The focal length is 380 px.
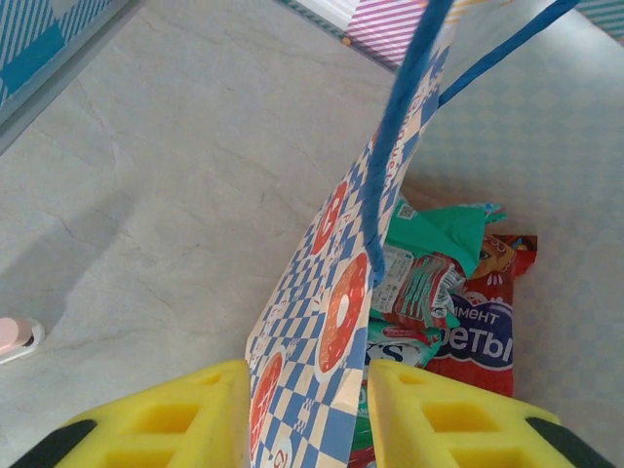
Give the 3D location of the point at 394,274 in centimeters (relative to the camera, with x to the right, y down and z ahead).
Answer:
(6.3, 2.8, 27.5)

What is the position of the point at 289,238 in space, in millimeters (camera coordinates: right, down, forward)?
(-18, 3, 399)

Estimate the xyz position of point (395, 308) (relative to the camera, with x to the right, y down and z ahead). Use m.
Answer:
(0.062, 0.052, 0.269)

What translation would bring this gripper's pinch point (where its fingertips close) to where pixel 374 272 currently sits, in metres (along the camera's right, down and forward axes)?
(0.021, -0.023, 0.031)

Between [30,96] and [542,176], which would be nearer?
[542,176]

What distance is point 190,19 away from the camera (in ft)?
1.46

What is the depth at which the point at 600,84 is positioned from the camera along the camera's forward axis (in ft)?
0.64

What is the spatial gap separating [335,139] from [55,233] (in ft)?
1.00

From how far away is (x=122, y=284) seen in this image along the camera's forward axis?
1.110 feet

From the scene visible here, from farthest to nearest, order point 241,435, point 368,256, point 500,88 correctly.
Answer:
point 500,88 → point 368,256 → point 241,435

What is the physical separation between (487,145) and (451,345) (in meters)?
0.15

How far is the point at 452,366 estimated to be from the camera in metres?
0.27

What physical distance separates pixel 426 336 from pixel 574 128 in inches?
6.32

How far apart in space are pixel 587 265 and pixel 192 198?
348 mm

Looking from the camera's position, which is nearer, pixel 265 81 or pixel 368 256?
pixel 368 256

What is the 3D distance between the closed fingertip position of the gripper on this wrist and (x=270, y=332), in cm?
14.7

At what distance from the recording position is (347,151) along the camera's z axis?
455 mm

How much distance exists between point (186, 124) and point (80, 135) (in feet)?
0.33

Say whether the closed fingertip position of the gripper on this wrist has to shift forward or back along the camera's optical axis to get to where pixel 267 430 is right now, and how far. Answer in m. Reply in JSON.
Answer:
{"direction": "forward", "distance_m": 0.067}

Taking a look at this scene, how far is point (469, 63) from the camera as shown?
216 millimetres

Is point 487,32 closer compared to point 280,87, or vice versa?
point 487,32

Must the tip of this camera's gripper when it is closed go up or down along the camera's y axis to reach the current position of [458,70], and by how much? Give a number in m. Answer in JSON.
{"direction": "up", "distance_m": 0.131}

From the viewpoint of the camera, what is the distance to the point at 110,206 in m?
0.35

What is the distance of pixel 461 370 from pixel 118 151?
0.36 metres

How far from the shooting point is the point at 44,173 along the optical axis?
346 mm

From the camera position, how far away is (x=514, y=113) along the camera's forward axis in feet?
0.77

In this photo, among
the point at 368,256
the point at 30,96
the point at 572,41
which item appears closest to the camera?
the point at 368,256
